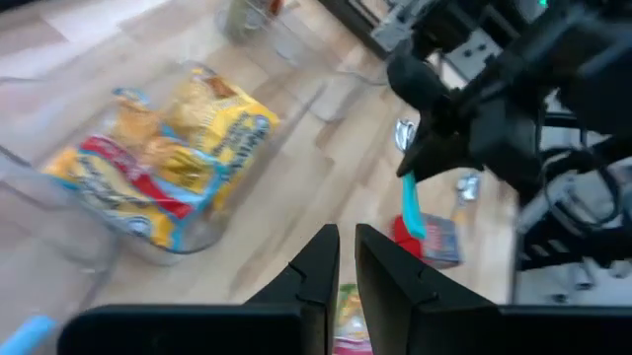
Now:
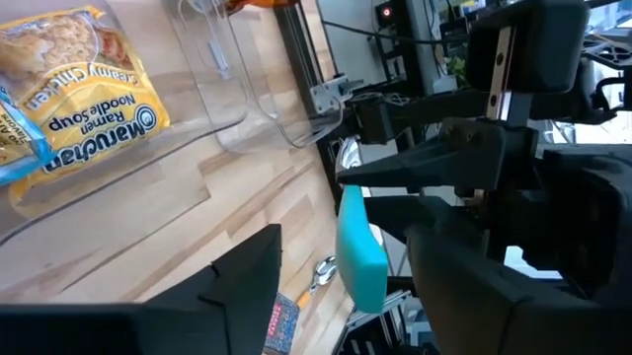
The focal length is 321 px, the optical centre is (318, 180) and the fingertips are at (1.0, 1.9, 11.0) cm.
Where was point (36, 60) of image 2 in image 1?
[187, 118]
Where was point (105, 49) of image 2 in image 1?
[215, 91]
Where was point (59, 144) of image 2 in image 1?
[224, 161]
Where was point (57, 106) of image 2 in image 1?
[211, 139]
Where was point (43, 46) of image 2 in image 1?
[186, 108]
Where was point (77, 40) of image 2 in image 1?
[199, 94]
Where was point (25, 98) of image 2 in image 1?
[193, 144]
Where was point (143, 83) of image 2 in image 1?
[248, 100]
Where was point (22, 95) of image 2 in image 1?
[192, 143]
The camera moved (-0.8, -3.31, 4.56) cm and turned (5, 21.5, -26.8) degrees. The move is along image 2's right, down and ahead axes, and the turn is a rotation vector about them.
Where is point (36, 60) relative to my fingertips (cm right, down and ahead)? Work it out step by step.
Match in image 1: (187, 118)
Lens distortion: small, but the point shifts too little to triangulate reliably
Estimated depth ≈ 20.7 cm
Right of the camera ≈ -18.5 cm
Down from the camera ≈ -7.8 cm
From the fingertips = (right, down, depth) - fingertips = (-18.5, -7.8, 20.7) - (1.0, 1.9, 11.0) = (-19.5, -9.7, 9.7) cm
Would the fingertips close on that exact spot? no
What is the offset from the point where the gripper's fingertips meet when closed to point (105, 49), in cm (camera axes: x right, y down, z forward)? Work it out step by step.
Match in image 1: (215, 91)
Lens distortion: small, but the point shifts too little to triangulate reliably
Estimated depth ≈ 25.0 cm
Right of the camera ≈ -16.9 cm
Down from the camera ≈ -10.3 cm
From the fingertips = (right, down, depth) - fingertips = (-16.9, -10.3, 25.0) - (1.0, 1.9, 11.0) = (-17.9, -12.2, 14.0) cm
Would the fingertips close on that exact spot? no
